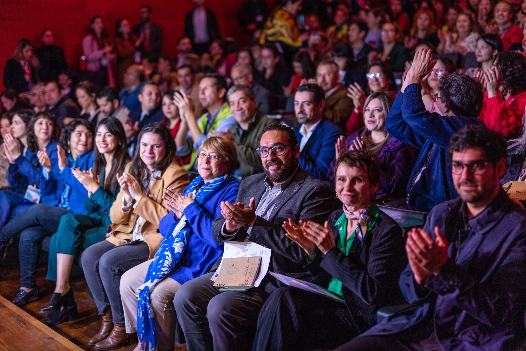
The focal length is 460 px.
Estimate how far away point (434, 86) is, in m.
3.186
